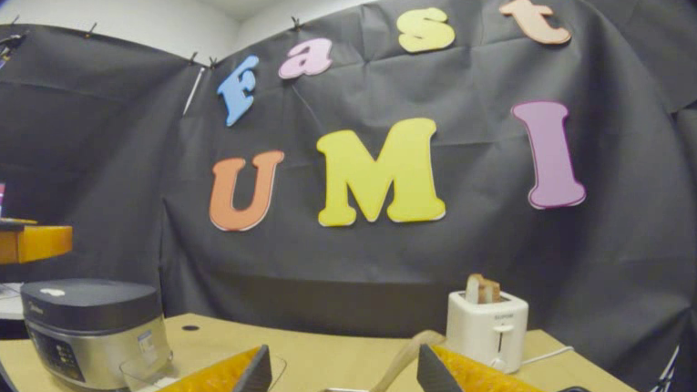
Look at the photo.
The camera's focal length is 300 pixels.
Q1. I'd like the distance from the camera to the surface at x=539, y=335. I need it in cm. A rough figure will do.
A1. 56

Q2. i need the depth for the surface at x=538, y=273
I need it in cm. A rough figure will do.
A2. 60

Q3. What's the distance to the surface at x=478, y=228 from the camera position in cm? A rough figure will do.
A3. 66

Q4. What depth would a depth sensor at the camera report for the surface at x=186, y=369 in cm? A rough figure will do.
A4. 43

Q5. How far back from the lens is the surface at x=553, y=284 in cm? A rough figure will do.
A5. 58

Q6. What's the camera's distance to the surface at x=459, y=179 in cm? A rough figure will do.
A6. 70

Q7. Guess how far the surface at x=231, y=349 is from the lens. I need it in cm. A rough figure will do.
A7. 61

